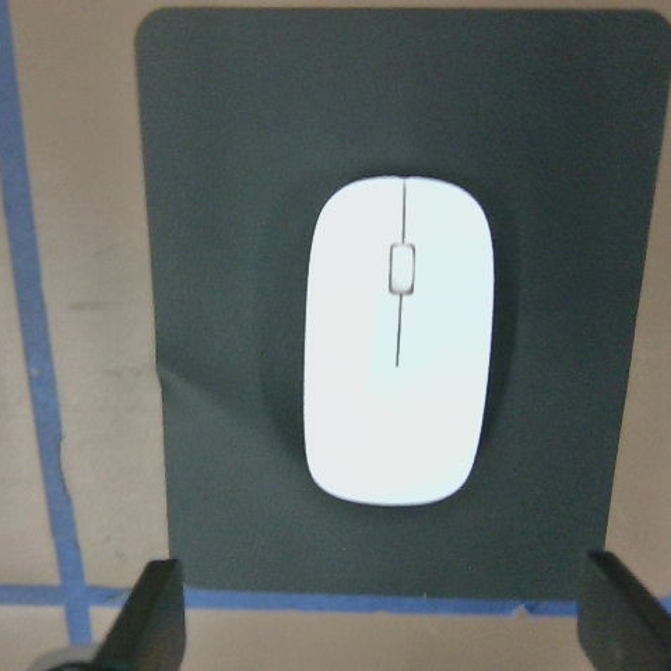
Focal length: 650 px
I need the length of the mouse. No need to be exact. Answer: approximately 4 inches
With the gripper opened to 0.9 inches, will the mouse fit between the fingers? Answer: no
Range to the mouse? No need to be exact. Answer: approximately 8 inches
